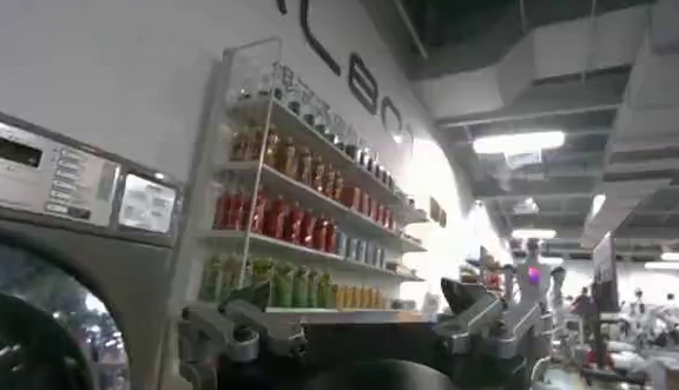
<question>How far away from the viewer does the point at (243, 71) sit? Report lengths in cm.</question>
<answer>About 211.3 cm.</answer>
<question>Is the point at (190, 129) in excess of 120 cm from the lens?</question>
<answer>Yep.</answer>
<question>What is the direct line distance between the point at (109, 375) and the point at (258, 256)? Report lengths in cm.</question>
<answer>About 143.9 cm.</answer>
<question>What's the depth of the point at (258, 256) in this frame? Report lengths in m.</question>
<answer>About 2.066 m.</answer>
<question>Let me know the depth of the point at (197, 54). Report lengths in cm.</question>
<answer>About 196.7 cm.</answer>
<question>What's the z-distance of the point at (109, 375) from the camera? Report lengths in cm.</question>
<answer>About 62.8 cm.</answer>
